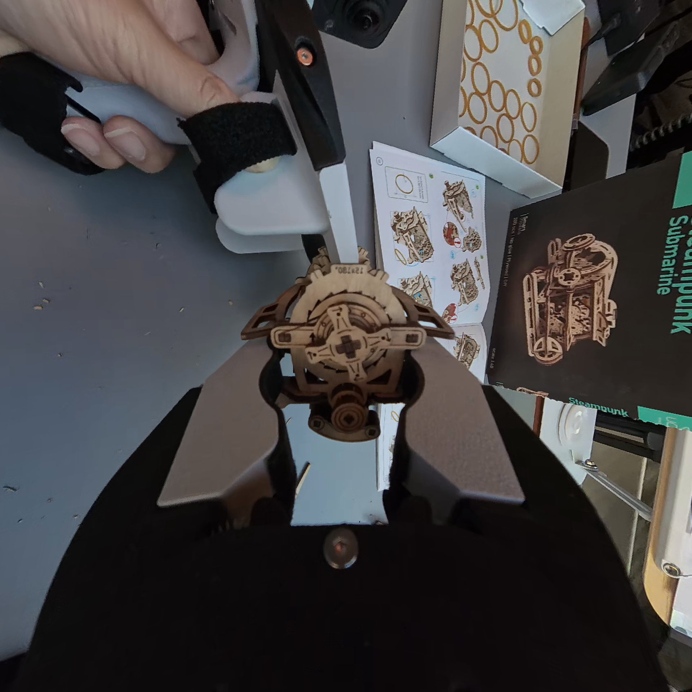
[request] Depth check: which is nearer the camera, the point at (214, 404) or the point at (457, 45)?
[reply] the point at (214, 404)
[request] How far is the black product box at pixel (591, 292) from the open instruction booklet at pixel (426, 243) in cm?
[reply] approximately 14.8 centimeters
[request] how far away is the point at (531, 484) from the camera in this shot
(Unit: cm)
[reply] approximately 6.4 centimeters
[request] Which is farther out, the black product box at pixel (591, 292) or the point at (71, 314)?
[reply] the black product box at pixel (591, 292)
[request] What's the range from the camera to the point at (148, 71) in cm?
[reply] approximately 9.9 centimeters
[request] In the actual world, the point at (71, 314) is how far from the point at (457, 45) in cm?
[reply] approximately 33.9 centimeters
